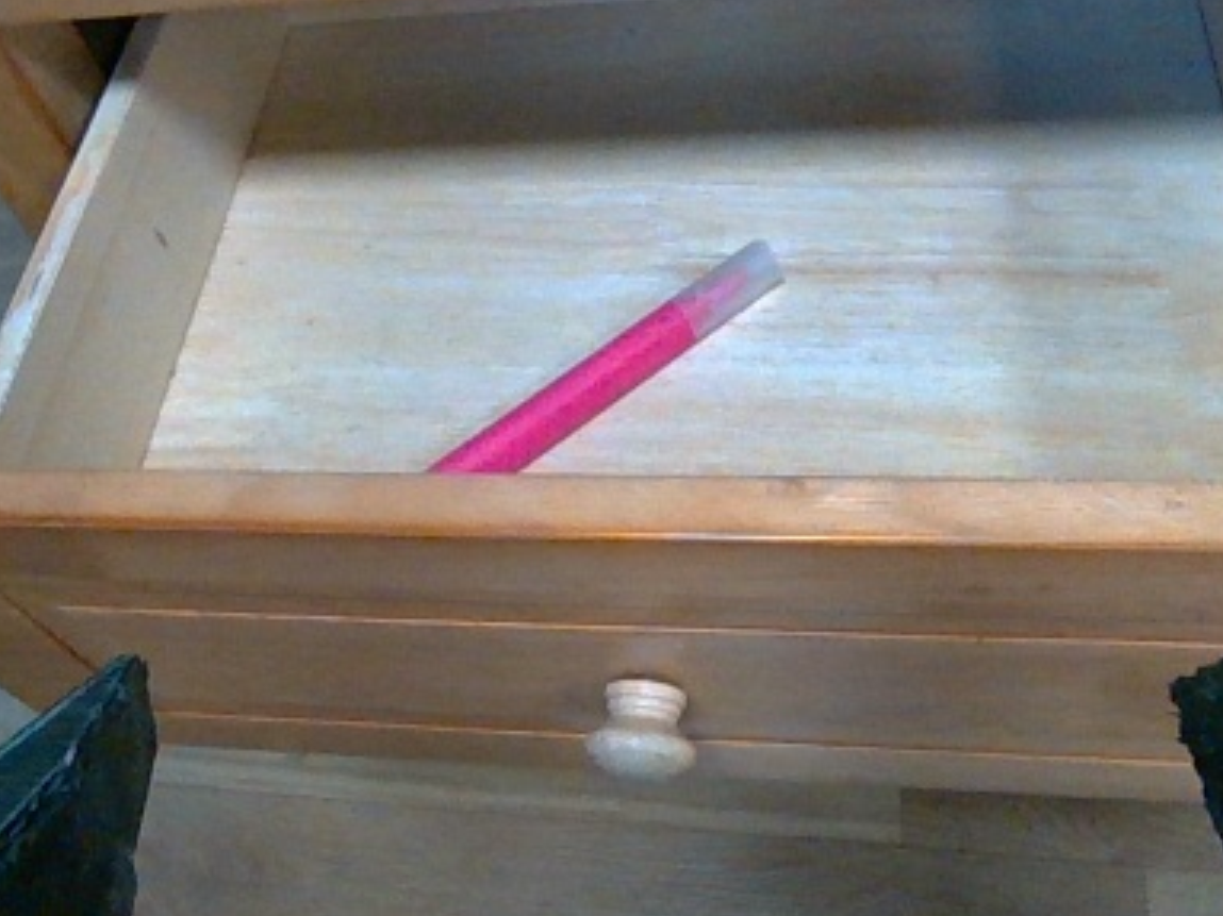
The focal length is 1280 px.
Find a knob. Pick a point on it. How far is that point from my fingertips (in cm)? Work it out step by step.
Where the fingertips would meet: at (644, 690), depth ≈ 10.0 cm
Knob: at (640, 742), depth ≈ 27.8 cm
Forward = object depth − fingertip depth = 27.8 − 10.0 = 17.8 cm
Right of the fingertips ≈ 1.3 cm
Down from the fingertips ≈ 5.1 cm
Distance = √(forward² + right² + down²) = √(17.8² + 1.3² + 5.1²) = 18.6 cm
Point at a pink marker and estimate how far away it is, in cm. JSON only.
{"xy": [675, 327], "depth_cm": 37.9}
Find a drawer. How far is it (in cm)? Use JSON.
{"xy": [1112, 397], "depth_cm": 35.3}
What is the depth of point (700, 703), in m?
0.299
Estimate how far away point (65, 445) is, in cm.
35.3
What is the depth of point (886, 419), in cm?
36.2
